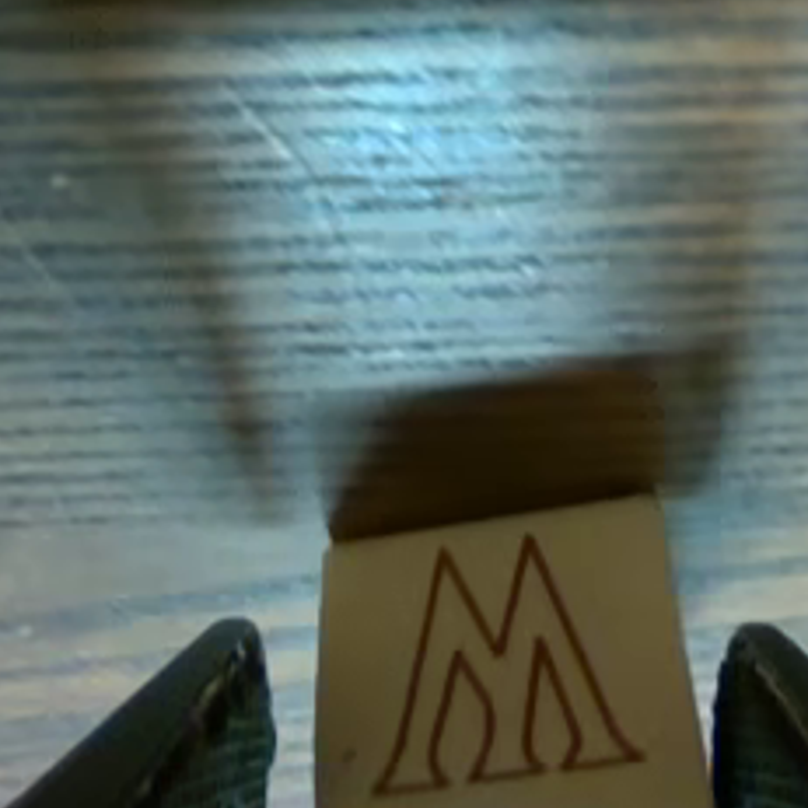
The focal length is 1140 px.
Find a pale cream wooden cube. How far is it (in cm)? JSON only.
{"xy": [508, 708], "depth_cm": 9.0}
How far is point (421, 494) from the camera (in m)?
0.100
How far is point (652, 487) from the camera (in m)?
0.102
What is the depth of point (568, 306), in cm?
8.4
